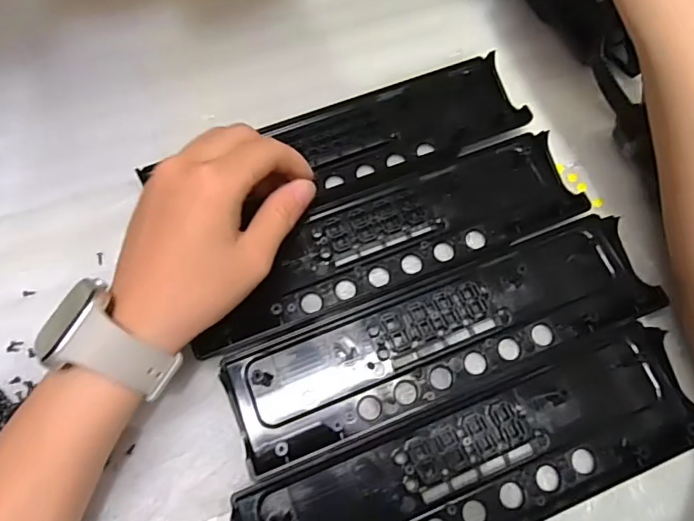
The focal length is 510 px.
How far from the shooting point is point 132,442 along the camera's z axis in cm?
27.8

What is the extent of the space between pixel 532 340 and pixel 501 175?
0.108 metres

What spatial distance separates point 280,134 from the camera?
335 millimetres

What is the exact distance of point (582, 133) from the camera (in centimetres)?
34.5

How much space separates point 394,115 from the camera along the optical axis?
1.141 feet

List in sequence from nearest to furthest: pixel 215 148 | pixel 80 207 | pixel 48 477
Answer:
pixel 48 477 < pixel 215 148 < pixel 80 207

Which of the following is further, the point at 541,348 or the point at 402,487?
the point at 541,348

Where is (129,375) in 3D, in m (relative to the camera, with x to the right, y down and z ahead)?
(-0.097, 0.051, 0.227)

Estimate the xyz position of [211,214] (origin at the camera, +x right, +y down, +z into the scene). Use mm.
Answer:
(-62, -21, 233)

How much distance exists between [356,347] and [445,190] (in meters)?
0.117

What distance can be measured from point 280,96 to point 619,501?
0.322m

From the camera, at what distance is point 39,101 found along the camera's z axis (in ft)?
1.122

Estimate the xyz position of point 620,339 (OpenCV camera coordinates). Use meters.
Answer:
(0.157, 0.045, 0.292)

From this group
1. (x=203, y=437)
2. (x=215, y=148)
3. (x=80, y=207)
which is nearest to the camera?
(x=215, y=148)

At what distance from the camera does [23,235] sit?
1.046 feet

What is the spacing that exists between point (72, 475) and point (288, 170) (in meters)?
0.175

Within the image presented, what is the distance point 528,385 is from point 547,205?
4.42 inches

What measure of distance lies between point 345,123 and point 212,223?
0.479 feet

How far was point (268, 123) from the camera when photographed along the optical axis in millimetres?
347

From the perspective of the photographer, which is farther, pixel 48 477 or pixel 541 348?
pixel 541 348

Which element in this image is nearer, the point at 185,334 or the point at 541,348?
the point at 185,334

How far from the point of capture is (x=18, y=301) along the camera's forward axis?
0.991ft

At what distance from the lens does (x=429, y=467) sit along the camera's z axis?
0.879 feet
